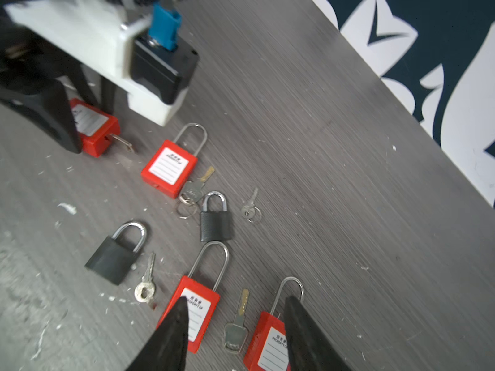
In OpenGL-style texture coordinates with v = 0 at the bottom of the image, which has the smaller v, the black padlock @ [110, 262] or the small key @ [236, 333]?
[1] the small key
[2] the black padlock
1
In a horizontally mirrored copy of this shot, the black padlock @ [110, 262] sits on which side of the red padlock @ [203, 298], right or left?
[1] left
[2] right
2
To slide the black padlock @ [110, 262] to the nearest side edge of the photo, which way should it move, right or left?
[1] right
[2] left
2
